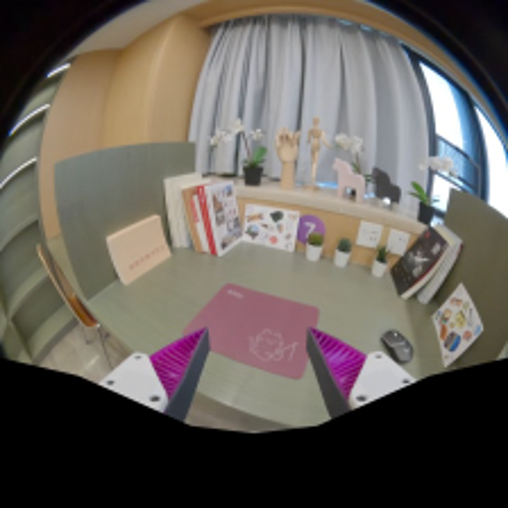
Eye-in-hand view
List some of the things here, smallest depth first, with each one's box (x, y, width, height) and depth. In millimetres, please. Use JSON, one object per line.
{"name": "black computer mouse", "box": [381, 331, 32, 32], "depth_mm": 307}
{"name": "pink desk mat", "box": [184, 283, 136, 96], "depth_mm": 397}
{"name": "small potted plant", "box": [372, 245, 18, 32], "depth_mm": 579}
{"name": "book", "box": [181, 184, 28, 68], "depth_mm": 629}
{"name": "white orchid plant", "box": [336, 134, 38, 47], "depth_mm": 647}
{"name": "pink horse figurine", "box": [333, 159, 32, 43], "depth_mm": 648}
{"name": "small potted plant", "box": [333, 238, 19, 30], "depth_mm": 657}
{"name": "wooden mannequin figure", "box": [274, 127, 25, 63], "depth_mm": 663}
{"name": "small potted plant", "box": [306, 231, 18, 30], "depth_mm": 672}
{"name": "book", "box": [163, 172, 39, 75], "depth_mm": 678}
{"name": "book", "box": [204, 181, 39, 75], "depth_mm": 683}
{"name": "purple round sign", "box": [297, 215, 30, 28], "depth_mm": 703}
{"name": "wooden mannequin figure", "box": [308, 118, 23, 72], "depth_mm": 711}
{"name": "white orchid plant", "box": [211, 118, 57, 52], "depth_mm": 753}
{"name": "book", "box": [243, 204, 56, 48], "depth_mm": 758}

